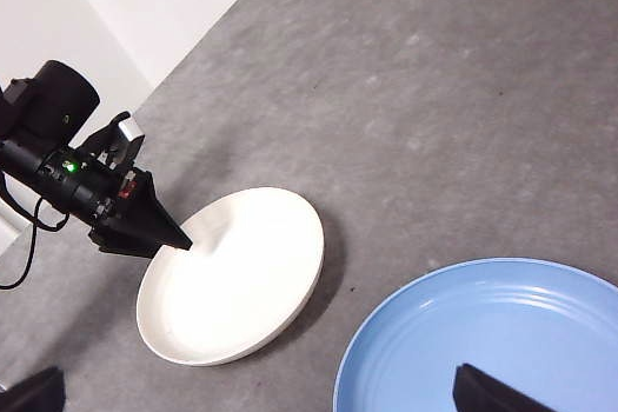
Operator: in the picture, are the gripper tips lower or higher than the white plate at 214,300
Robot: lower
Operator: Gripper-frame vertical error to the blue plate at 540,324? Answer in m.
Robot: down 0.094 m
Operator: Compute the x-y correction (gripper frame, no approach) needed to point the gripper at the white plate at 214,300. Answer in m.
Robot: left 0.042 m and down 0.150 m
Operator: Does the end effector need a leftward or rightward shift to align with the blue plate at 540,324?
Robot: right
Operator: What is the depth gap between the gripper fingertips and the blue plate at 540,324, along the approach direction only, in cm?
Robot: 20.0 cm
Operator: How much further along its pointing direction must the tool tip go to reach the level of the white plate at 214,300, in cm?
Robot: 34.8 cm
